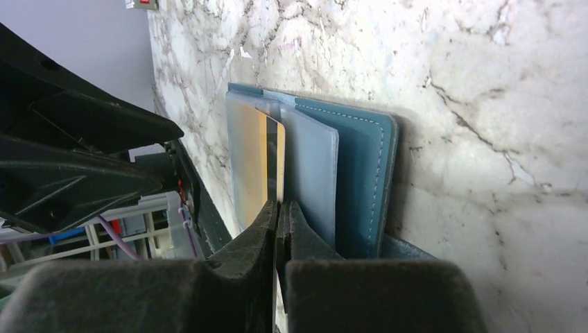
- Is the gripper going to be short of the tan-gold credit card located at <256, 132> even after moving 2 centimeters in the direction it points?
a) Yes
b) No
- a) Yes
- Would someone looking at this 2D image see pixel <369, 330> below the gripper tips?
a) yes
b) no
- a) yes
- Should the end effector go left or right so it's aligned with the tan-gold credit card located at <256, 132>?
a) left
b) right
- a) left
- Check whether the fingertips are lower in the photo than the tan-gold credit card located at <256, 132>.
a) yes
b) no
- a) yes
